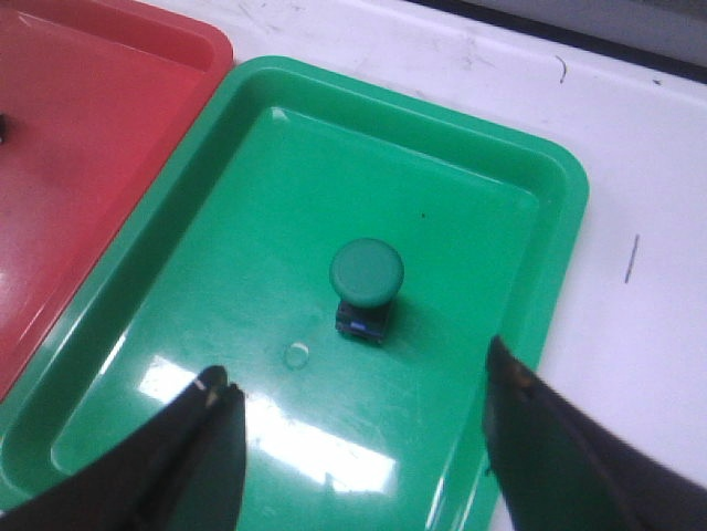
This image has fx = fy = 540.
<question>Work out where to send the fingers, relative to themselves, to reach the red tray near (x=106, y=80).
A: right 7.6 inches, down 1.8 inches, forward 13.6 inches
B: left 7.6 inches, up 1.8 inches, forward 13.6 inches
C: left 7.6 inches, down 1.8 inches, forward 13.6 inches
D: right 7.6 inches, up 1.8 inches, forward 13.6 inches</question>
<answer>B</answer>
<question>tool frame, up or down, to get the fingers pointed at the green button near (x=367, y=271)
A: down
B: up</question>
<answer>A</answer>
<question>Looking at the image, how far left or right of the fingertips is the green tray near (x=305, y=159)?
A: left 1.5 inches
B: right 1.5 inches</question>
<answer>A</answer>
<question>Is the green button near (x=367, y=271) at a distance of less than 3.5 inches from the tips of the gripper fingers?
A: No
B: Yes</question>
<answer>A</answer>
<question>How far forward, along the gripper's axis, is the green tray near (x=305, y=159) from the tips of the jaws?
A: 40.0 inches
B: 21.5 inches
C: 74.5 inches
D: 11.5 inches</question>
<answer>D</answer>
